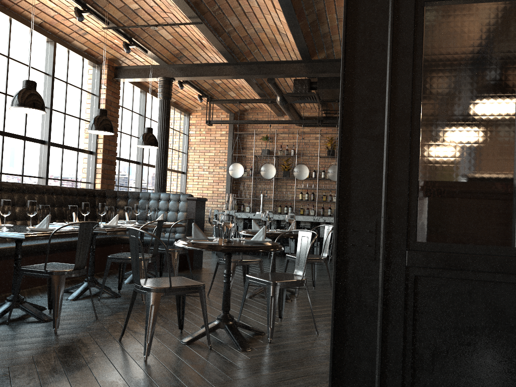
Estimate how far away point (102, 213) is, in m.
4.981
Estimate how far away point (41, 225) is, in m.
3.752
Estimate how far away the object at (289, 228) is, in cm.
538.2
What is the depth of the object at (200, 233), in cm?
351.2
